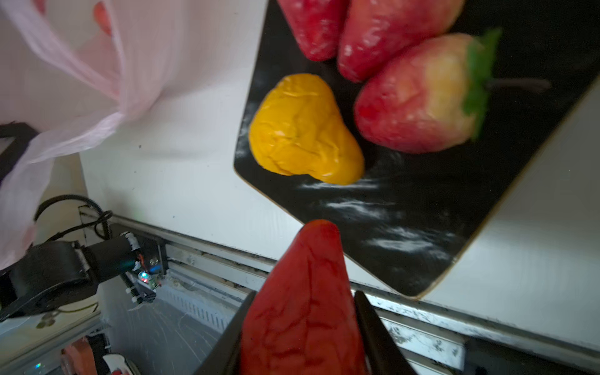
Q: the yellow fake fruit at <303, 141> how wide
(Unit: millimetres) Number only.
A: 63
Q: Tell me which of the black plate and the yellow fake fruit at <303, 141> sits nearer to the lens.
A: yellow fake fruit
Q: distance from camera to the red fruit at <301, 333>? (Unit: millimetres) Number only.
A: 65
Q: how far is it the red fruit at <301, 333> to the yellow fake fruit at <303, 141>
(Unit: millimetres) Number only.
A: 92
